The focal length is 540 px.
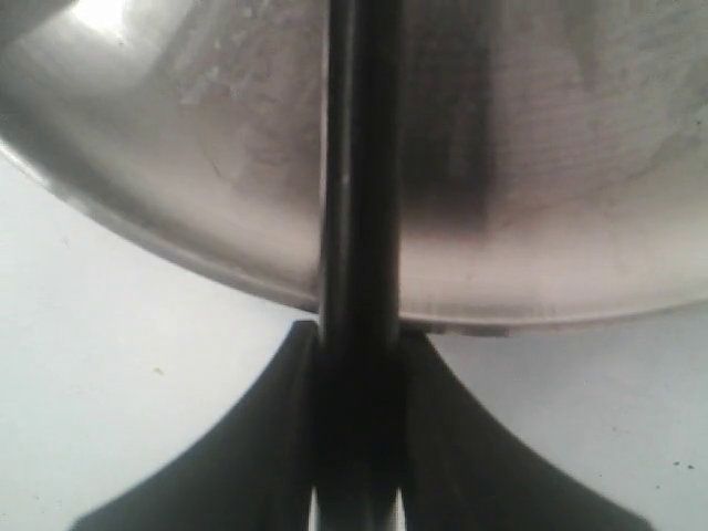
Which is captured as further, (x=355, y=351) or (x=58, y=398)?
(x=58, y=398)

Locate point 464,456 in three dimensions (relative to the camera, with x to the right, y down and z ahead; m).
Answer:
(0.014, 0.027, 0.070)

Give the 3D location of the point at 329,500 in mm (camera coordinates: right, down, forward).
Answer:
(-4, 48, 103)

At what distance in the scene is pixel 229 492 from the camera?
0.06 metres

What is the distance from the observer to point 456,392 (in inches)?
3.40

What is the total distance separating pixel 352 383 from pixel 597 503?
0.05 meters

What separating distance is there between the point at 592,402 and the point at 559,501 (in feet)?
0.26

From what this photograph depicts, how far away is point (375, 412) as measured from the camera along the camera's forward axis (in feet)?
0.33

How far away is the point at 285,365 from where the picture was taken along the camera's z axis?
0.10m

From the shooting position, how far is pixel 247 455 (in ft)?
0.23

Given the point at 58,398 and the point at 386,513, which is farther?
the point at 58,398

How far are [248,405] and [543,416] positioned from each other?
0.08 m

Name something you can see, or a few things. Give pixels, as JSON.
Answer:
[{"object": "black knife", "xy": [356, 166]}, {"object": "plate", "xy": [167, 221]}]

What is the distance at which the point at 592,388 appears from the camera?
13.1cm

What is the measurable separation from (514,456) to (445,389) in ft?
0.06

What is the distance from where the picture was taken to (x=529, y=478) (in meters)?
0.07

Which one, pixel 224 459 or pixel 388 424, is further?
pixel 388 424

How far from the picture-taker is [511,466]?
0.07 meters
